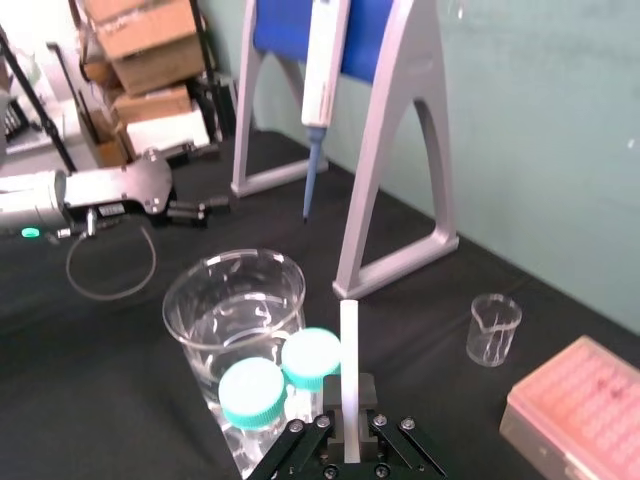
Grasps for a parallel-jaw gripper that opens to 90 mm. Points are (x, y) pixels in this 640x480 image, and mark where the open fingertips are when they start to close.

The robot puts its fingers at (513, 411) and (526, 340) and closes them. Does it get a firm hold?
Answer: No

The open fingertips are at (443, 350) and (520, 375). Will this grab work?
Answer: No

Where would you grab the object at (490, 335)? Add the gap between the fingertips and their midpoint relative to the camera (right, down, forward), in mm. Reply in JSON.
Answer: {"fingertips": [[453, 323], [525, 347]], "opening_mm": 60, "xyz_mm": [143, 77, 341]}

